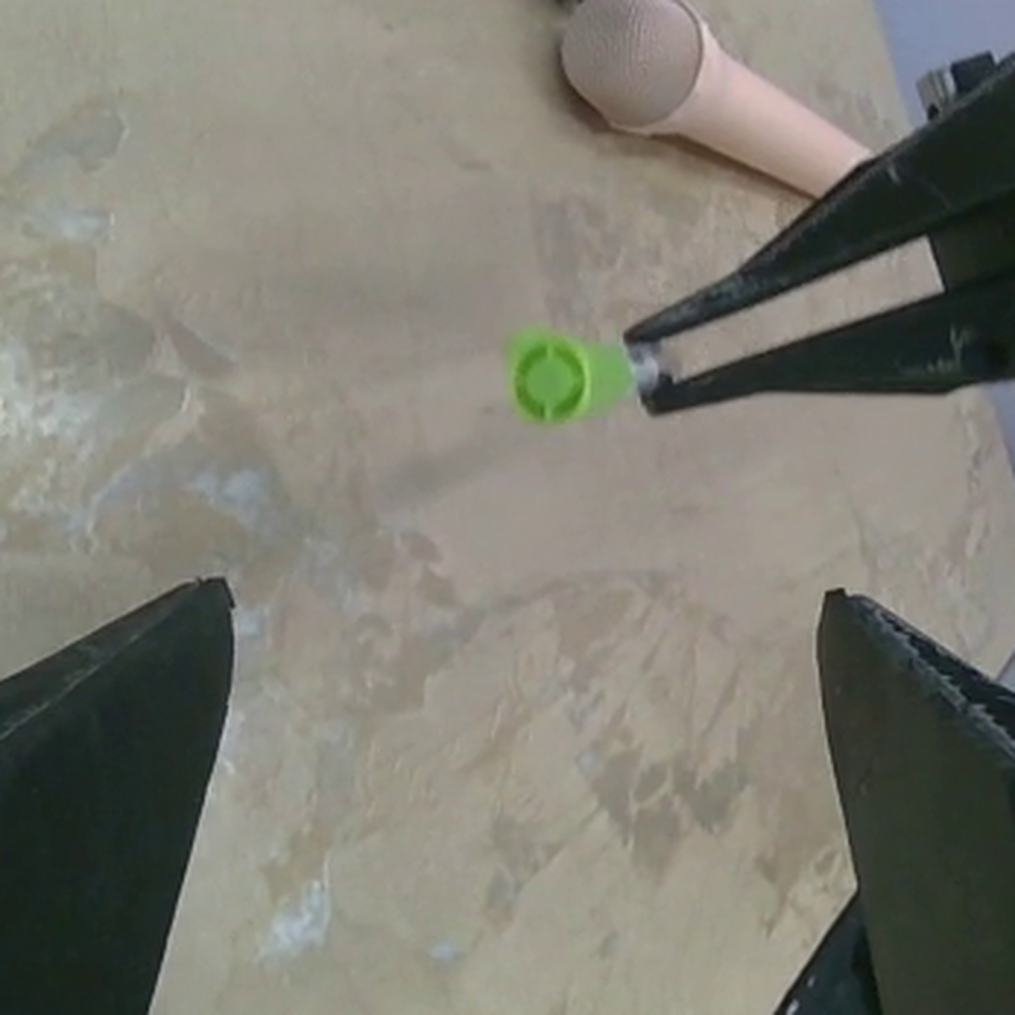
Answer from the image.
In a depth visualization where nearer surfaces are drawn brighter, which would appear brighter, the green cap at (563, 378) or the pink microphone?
the green cap
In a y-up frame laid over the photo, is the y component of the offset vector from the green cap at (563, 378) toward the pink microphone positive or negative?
positive
